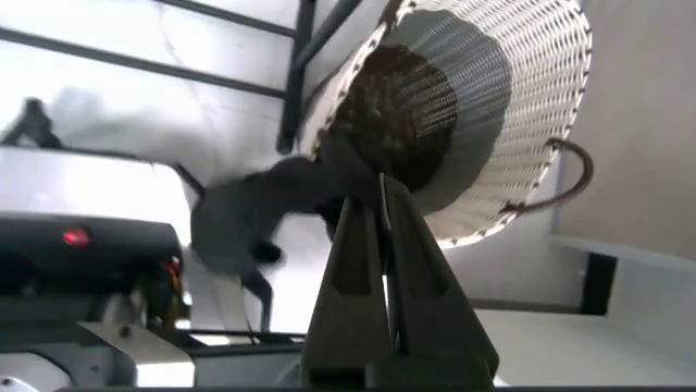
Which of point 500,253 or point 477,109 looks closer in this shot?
point 477,109

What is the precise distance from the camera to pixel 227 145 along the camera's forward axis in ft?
2.551

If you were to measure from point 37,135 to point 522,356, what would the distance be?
981 millimetres

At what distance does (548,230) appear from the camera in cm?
113.2

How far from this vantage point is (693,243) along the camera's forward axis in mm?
843

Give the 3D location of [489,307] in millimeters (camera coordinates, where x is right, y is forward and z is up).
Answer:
(447, 1088, -343)

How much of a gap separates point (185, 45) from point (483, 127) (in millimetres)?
636

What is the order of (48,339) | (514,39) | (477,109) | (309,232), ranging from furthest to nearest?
(309,232), (477,109), (514,39), (48,339)

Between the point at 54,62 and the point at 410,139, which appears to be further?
the point at 410,139

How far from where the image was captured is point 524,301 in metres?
1.134

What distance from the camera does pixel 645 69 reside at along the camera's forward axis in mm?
943

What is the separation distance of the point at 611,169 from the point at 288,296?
0.972 metres

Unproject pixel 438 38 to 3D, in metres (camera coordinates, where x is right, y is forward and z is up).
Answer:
(0.179, 0.676, 0.305)

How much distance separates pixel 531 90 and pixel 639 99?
22.82 inches

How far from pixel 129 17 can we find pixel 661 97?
1281 millimetres

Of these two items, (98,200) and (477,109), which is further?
(477,109)

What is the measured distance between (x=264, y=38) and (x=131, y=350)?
0.664 m

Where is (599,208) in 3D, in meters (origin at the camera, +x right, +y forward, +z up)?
(0.748, 1.026, -0.034)

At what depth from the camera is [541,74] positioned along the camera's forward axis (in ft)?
2.013

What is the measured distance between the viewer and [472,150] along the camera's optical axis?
0.695 m

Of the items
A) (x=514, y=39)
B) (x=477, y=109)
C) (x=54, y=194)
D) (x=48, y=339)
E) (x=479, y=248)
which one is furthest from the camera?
(x=479, y=248)

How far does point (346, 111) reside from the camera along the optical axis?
84.7 cm

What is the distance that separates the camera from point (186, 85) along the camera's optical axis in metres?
0.737
